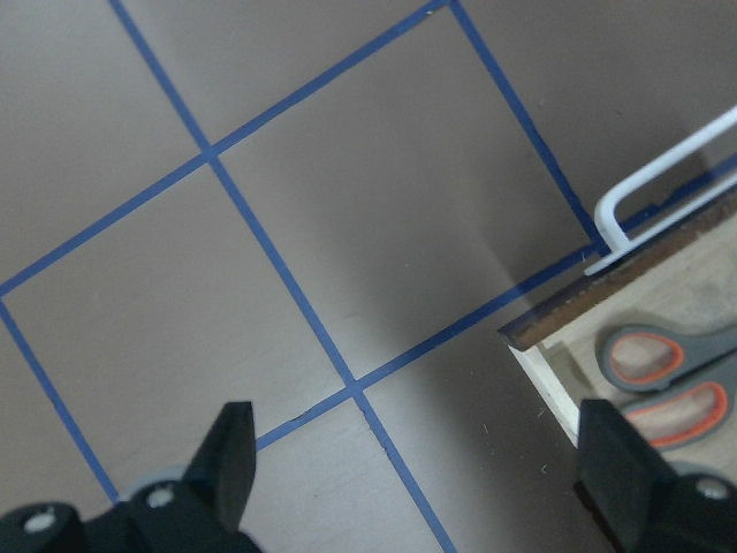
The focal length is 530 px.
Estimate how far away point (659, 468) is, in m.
0.10
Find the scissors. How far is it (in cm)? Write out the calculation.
Location: (689, 371)
Endpoints: (667, 330), (667, 448)
Size in pixels = 448 - 330 = 118 px
Actual size ≈ 9.4 cm
Distance from the camera = focal length * actual size / size in pixels = 530 * 9.4 / 118 = 42.2 cm
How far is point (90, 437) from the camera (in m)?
0.47
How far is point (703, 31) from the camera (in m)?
0.45
